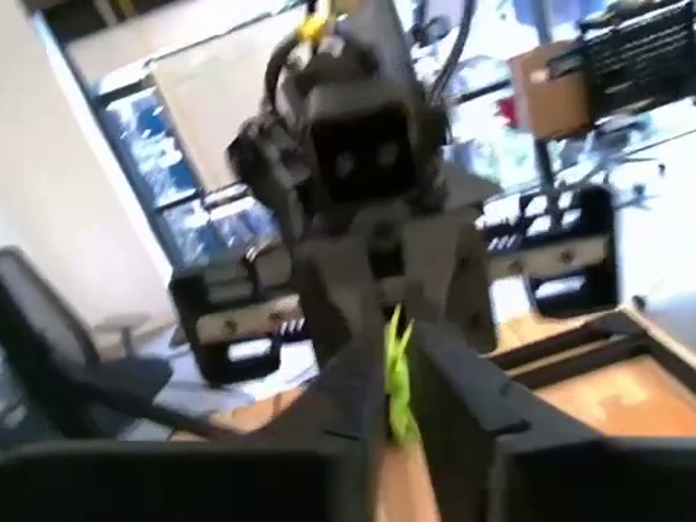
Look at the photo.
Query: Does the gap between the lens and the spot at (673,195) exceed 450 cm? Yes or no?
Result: no
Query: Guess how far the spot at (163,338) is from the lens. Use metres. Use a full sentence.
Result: The depth of the spot at (163,338) is 3.590 m.
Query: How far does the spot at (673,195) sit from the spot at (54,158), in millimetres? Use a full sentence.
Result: As the crow flies, the spot at (54,158) to the spot at (673,195) is 4061 mm.
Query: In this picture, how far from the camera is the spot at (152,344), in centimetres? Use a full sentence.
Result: In camera coordinates, the spot at (152,344) has a depth of 350.9 cm.
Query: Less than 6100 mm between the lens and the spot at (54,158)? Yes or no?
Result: yes
